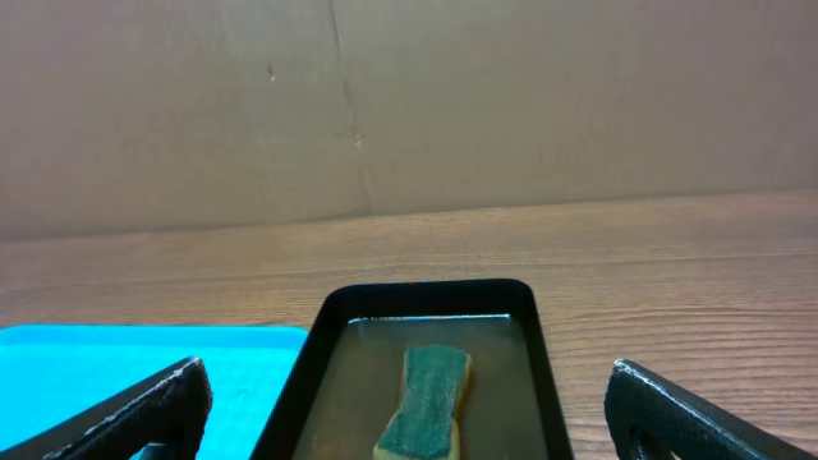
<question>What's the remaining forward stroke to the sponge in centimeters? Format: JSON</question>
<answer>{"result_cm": 11.0}</answer>
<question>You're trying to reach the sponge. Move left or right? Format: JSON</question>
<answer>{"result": "right"}</answer>
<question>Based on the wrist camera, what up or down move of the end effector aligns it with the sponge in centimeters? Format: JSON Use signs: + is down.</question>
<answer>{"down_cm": 15.4}</answer>
